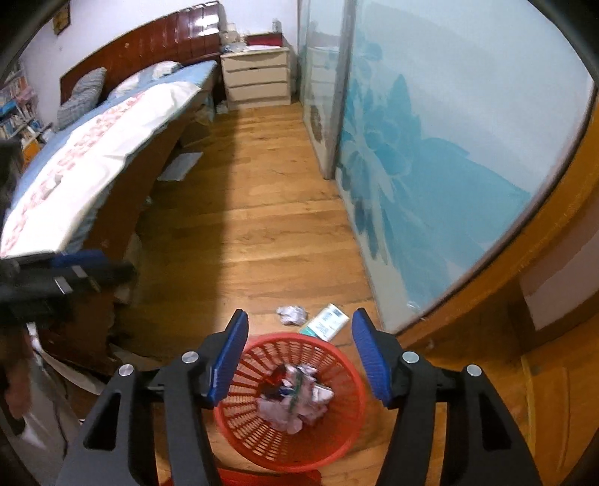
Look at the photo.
Prompt: Does the point at x=333, y=221 lie farther from the camera than the point at x=407, y=279?
Response: yes

Prompt: The point at x=122, y=156 and the point at x=215, y=434: which of them is farther from the lens?
Response: the point at x=215, y=434

Prompt: Quick one: depth of the point at x=432, y=107?
Response: 309 mm

Prompt: Taking depth into account, what's the distance between the point at x=122, y=156 and the point at x=407, y=279?
Response: 748 mm

Prompt: please estimate depth for the point at x=296, y=178
Response: 1071 mm

